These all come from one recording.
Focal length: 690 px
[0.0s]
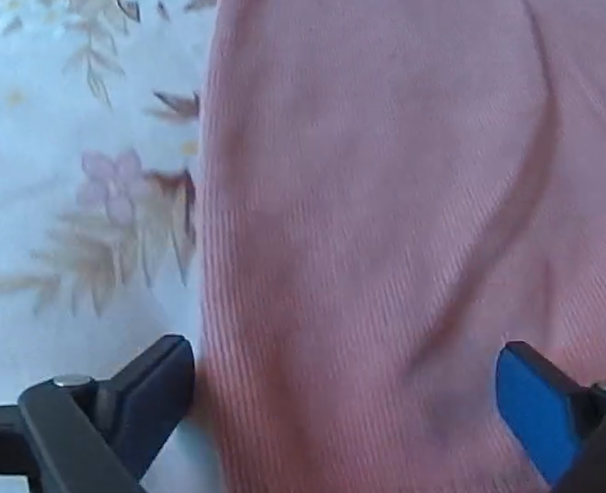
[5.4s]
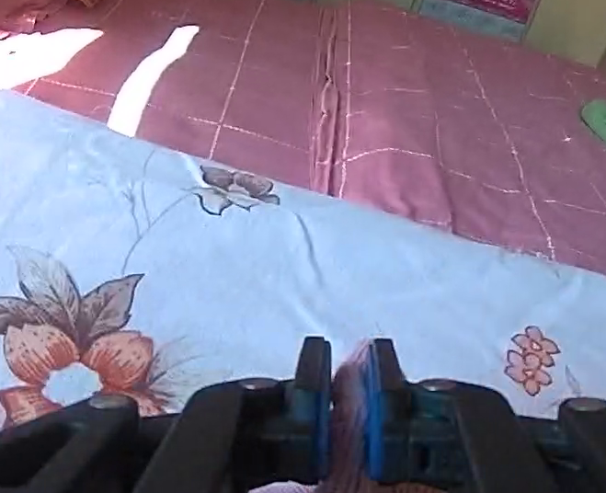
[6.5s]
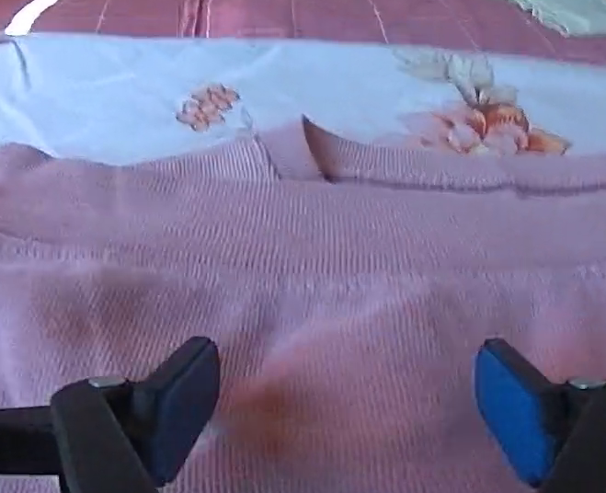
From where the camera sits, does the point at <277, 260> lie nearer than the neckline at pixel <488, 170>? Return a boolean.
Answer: true
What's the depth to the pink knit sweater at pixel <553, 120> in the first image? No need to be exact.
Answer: approximately 0.22 metres
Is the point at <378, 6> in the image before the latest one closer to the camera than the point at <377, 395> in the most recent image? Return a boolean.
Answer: false
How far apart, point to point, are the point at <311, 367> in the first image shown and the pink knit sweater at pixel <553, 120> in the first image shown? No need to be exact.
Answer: approximately 0.13 metres
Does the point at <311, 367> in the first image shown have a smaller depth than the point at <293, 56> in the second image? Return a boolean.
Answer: true
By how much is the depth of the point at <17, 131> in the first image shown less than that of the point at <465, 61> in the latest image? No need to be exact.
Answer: 0.16 metres
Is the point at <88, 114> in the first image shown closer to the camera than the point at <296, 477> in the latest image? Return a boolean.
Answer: false
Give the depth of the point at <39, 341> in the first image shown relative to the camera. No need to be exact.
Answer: approximately 0.16 metres
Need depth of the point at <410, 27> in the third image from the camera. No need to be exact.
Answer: approximately 1.09 metres
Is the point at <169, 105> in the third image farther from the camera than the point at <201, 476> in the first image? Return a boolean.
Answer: true
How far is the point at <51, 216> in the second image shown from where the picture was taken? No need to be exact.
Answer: approximately 0.25 metres
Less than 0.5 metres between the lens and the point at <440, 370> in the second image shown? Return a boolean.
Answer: true
